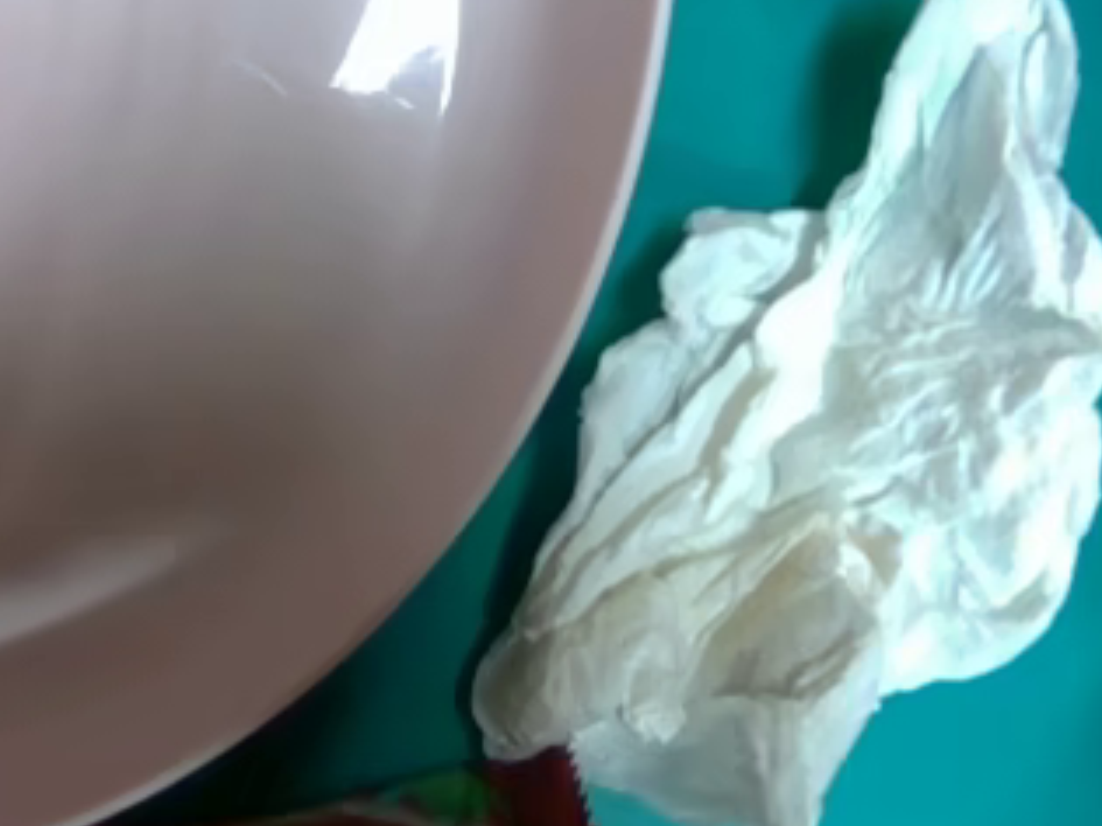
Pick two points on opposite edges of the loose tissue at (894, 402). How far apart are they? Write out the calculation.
Actual size ≈ 4.4 cm
Edge pixels: (664, 313), (1101, 483)
Apparent size = √((1101 − 664)² + (483 − 313)²) = 469 px
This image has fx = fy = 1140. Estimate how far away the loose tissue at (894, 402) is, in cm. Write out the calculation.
Distance from the camera = focal length × actual size ÷ apparent size = 1140 × 4.4 ÷ 469 = 10.7 cm
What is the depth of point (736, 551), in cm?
11.5
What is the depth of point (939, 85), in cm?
10.7
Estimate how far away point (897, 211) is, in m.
0.11
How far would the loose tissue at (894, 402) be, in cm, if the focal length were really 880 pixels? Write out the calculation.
Distance from the camera = focal length × actual size ÷ apparent size = 880 × 4.4 ÷ 469 = 8.3 cm
